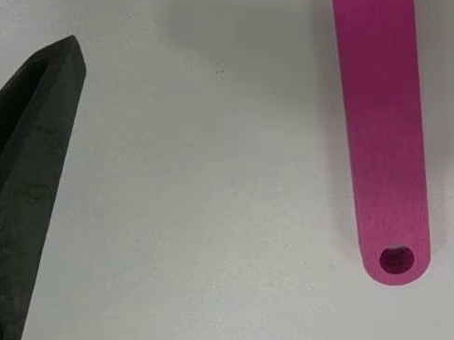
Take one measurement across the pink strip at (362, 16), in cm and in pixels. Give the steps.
True size ≈ 1.8 cm
Opposite edges: (334, 19), (414, 13)
Size in pixels = √((414 − 334)² + (19 − 13)²) = 80 px
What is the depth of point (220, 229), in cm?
16.3
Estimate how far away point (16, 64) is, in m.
0.148
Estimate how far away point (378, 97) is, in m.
0.143
